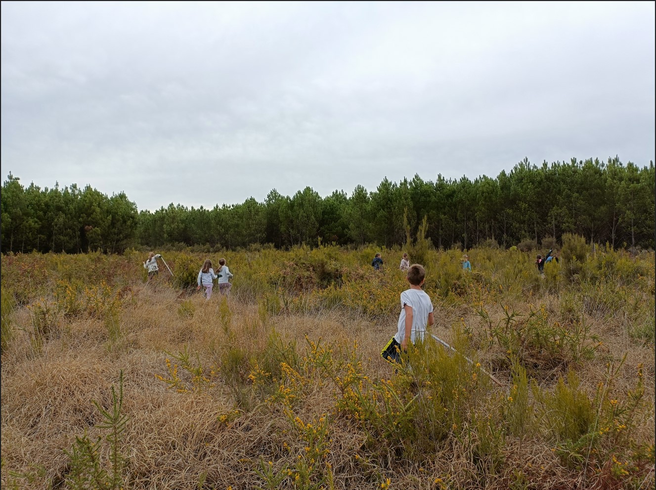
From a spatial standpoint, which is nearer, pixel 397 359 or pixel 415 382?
pixel 415 382

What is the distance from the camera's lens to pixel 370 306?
7.46 metres

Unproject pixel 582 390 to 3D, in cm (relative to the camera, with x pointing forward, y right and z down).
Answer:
(336, 221, 127)

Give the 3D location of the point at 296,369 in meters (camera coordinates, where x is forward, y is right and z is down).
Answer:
(4.29, -0.35, 1.38)

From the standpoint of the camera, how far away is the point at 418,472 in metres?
2.81

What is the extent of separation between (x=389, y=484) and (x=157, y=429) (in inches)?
76.2

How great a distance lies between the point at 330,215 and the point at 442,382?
39.4 metres

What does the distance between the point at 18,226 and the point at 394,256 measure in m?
29.8

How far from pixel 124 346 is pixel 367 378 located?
143 inches

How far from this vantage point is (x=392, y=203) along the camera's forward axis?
34688mm

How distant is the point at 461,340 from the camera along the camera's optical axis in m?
3.21

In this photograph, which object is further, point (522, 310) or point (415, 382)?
point (522, 310)

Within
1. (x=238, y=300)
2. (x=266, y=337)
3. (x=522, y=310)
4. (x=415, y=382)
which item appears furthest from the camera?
(x=238, y=300)

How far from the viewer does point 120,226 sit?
35656 mm

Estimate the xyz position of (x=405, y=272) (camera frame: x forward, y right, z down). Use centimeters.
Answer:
(952, 192, 68)

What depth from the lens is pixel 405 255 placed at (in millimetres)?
10906

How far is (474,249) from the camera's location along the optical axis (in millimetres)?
24141

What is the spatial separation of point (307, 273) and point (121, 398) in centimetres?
868

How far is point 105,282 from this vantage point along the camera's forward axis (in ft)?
28.5

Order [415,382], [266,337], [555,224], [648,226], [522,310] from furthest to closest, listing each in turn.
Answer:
[555,224] → [648,226] → [522,310] → [266,337] → [415,382]

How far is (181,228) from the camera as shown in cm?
4634

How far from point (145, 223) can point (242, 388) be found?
53461 millimetres

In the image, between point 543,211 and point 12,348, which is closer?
point 12,348
